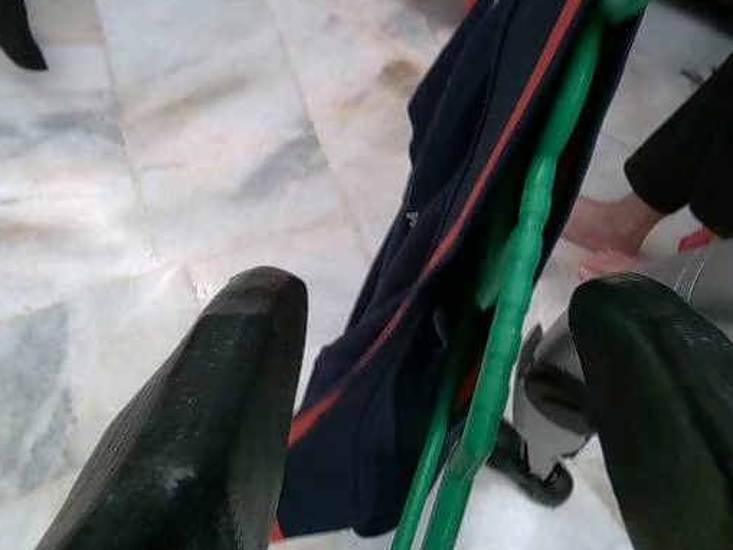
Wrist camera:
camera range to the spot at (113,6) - 110.8 centimeters.
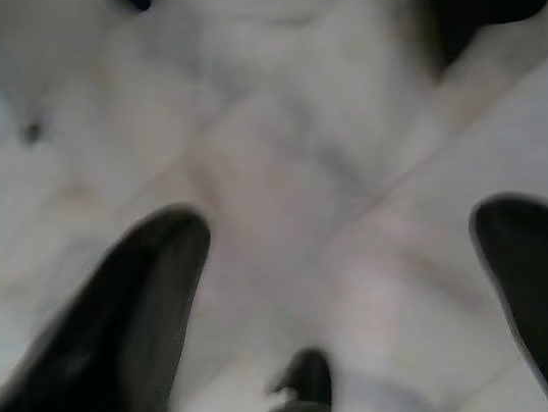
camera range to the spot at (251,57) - 77.6 centimeters.
